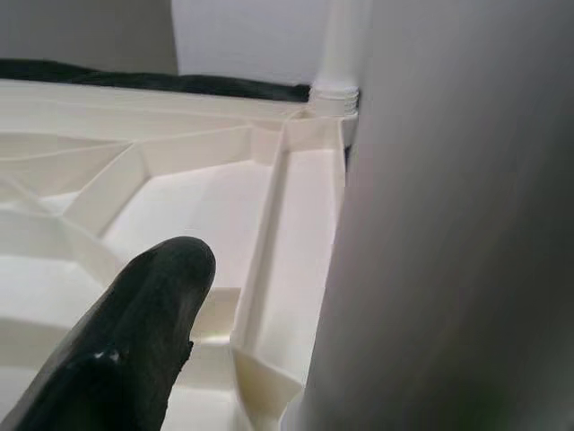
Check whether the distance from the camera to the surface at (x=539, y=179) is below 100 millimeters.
yes
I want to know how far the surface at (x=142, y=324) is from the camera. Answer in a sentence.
The surface at (x=142, y=324) is at a depth of 6.2 centimeters.
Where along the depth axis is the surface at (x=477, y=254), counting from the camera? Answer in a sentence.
Seen from the camera, the surface at (x=477, y=254) lies at a depth of 6.7 centimeters.
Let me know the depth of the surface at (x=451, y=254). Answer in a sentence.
The range from the camera to the surface at (x=451, y=254) is 7.2 centimeters.
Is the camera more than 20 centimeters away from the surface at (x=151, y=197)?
yes
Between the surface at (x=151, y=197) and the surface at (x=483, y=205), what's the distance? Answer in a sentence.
distance from the surface at (x=151, y=197) to the surface at (x=483, y=205) is roughly 25.1 centimeters
